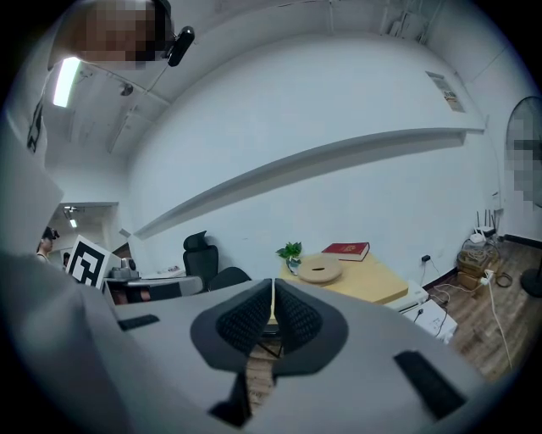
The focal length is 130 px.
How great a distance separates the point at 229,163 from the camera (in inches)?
37.42

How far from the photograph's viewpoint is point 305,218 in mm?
981

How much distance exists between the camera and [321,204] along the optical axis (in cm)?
94.0

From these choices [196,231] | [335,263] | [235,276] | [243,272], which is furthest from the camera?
[196,231]

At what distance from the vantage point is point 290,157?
85.2 centimetres

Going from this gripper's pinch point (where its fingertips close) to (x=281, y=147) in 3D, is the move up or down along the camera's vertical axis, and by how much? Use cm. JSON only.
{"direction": "up", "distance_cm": 54.0}

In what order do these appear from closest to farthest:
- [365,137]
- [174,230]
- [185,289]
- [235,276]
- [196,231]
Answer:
[185,289] < [365,137] < [235,276] < [196,231] < [174,230]

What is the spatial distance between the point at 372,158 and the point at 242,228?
1232mm

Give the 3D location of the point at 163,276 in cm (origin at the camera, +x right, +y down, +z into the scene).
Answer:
(-133.9, 72.4, 118.9)

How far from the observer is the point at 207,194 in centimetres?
114.4

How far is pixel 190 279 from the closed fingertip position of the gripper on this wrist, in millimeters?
109

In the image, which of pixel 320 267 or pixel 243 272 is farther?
pixel 243 272

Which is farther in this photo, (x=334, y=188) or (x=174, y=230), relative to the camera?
(x=174, y=230)

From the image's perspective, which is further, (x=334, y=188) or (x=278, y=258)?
(x=278, y=258)

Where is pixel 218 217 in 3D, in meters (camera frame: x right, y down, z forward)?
(-0.538, 0.002, 1.193)

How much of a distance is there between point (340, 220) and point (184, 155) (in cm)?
160.0

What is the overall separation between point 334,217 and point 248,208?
28.11 inches

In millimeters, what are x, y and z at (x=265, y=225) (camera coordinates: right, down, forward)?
(-71, 73, 1073)

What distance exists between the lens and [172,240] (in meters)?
1.443

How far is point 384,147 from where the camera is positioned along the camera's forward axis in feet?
2.509

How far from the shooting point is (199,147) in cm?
103.3

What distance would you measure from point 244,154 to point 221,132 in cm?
35.5

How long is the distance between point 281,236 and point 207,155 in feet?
3.163

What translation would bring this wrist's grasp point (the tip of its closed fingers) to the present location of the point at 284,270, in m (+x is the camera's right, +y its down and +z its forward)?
(0.082, 0.315, 0.731)

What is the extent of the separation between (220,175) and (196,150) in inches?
17.59

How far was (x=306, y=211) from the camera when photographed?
0.975 meters

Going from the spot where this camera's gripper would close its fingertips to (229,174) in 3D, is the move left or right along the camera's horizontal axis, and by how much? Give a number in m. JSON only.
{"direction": "left", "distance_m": 0.341}
